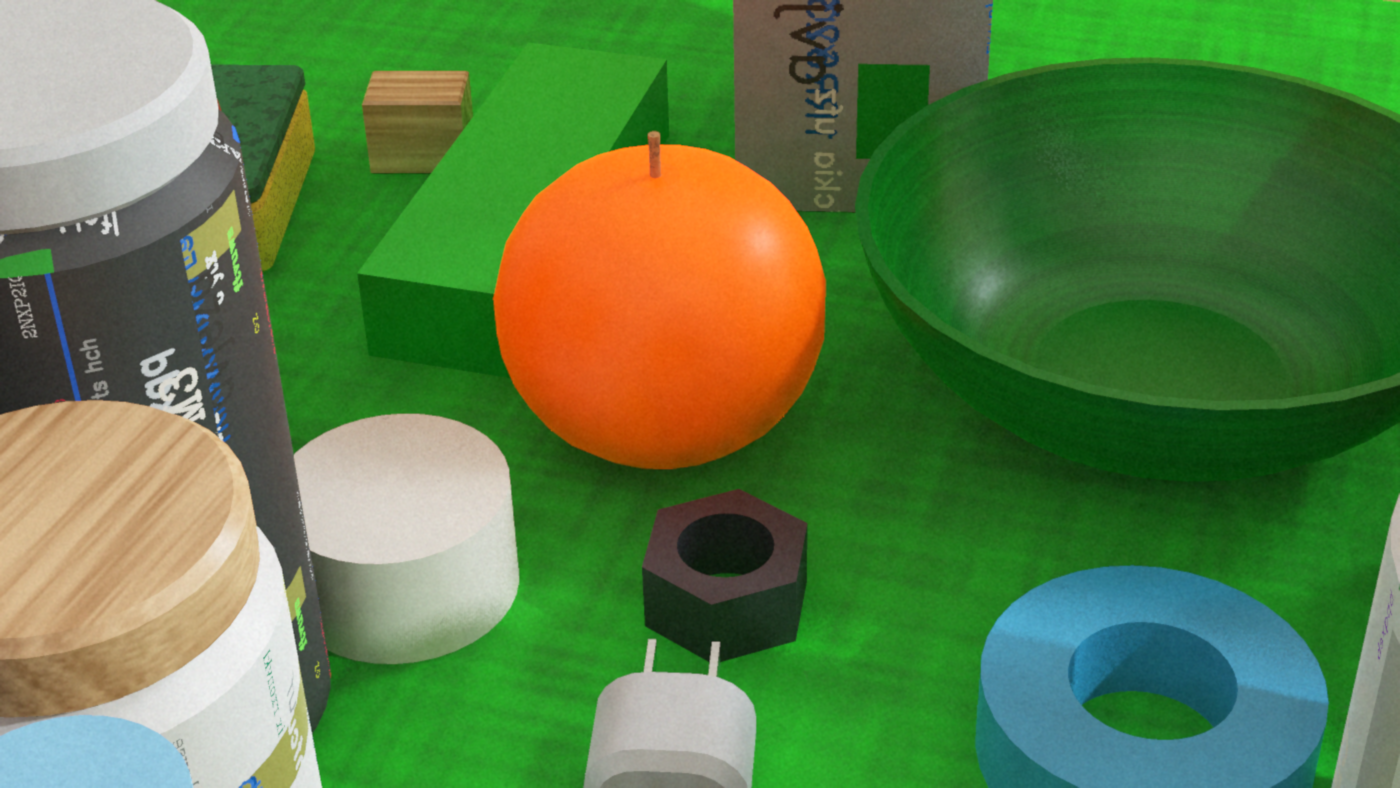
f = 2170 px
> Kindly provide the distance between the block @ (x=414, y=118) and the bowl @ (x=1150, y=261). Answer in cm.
20.2 centimetres
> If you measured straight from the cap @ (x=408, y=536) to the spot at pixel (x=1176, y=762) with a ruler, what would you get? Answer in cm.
15.7 centimetres
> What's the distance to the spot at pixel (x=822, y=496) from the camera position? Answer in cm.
49.0 centimetres
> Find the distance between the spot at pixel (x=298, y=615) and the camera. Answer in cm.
41.0 centimetres
